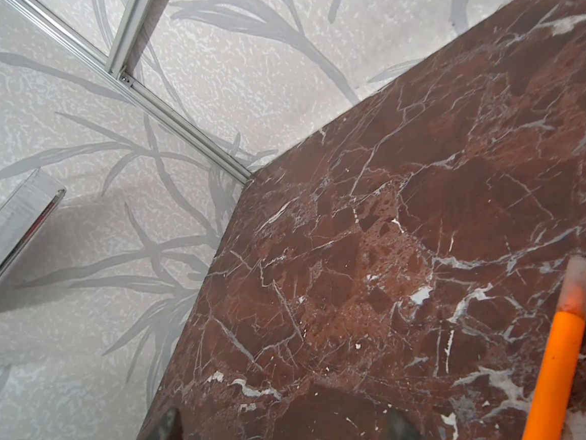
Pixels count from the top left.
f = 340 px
> Would the translucent pinkish pen cap at column 581, row 269 be cut away before the middle if you cropped the photo bit by bit from its left side?
no
> After rotating the image 180 degrees, would the orange pen at column 550, row 397 be shown lower than the translucent pinkish pen cap at column 581, row 269?
no
> Which half of the picture would contain the translucent pinkish pen cap at column 581, row 269, right or left, after a flip that keeps the top and bottom edges where they are?
left
